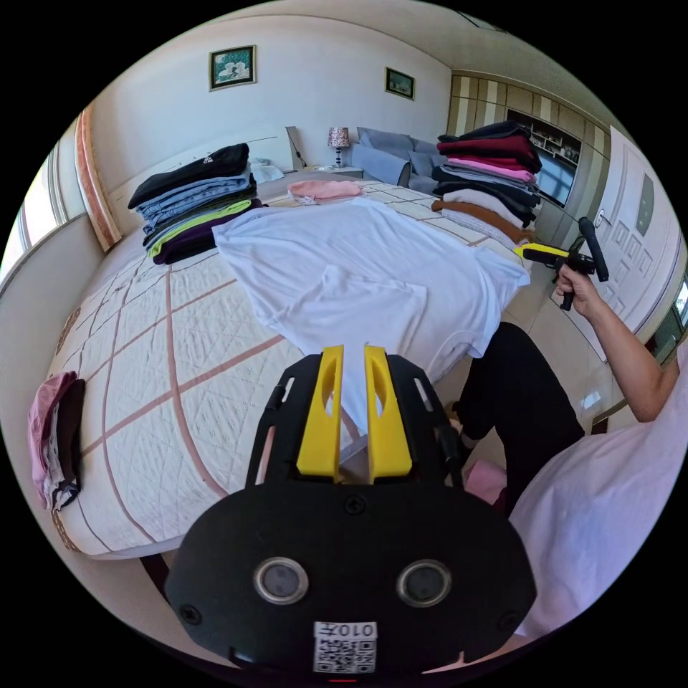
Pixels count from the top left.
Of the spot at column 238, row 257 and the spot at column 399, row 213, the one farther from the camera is the spot at column 399, row 213.
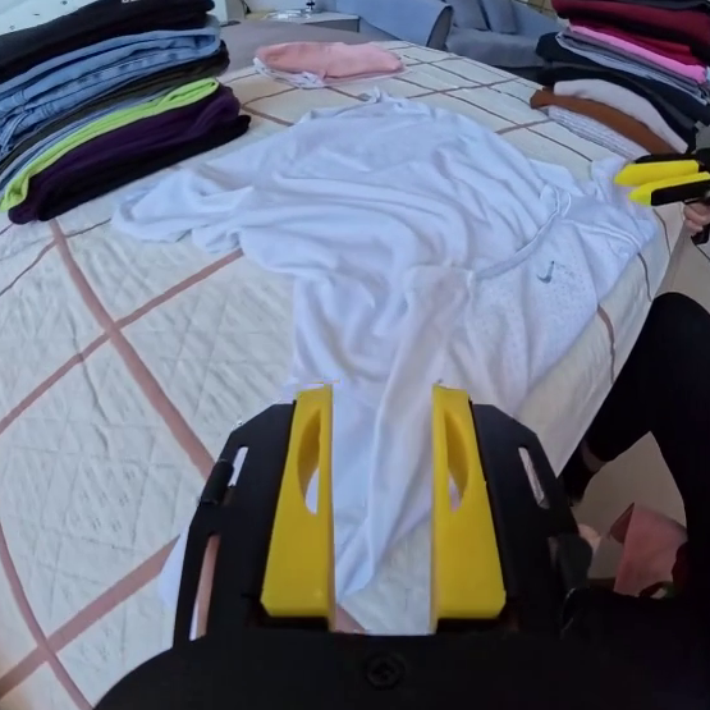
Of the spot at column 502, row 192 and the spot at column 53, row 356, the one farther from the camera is the spot at column 502, row 192.
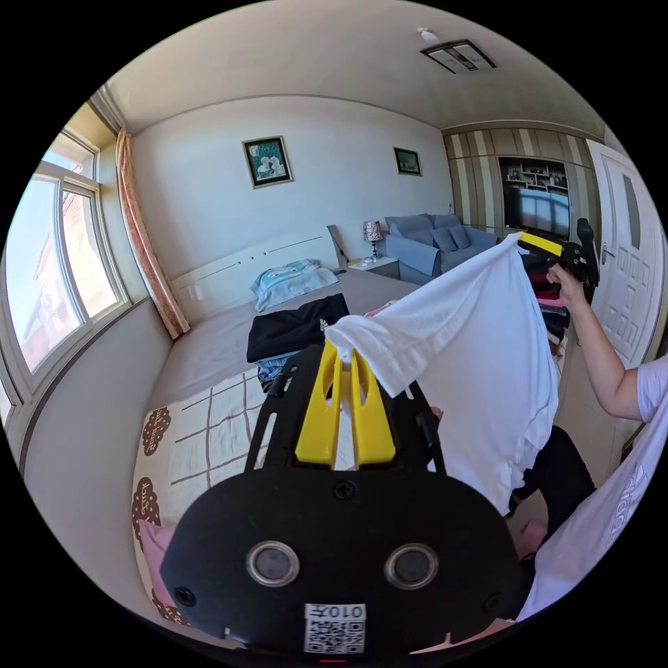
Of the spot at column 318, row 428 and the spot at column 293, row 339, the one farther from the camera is the spot at column 293, row 339.
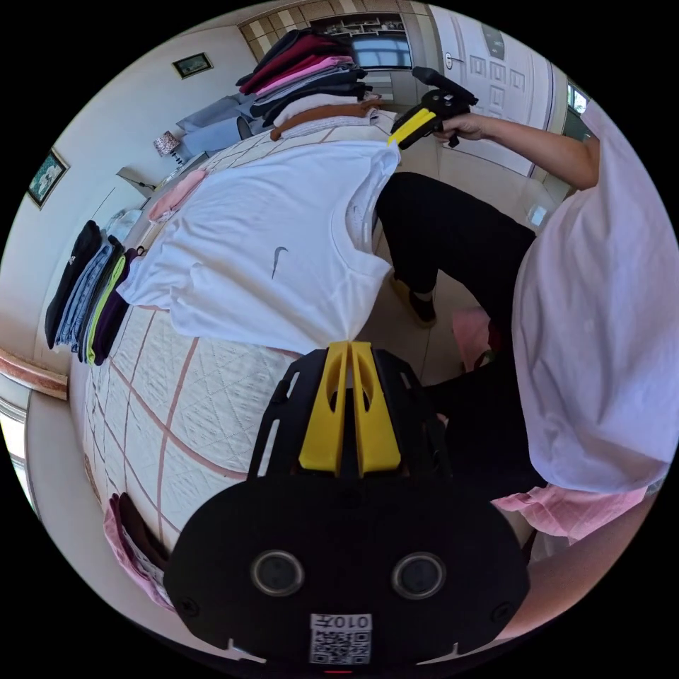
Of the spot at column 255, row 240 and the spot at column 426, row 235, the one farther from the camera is the spot at column 426, row 235.
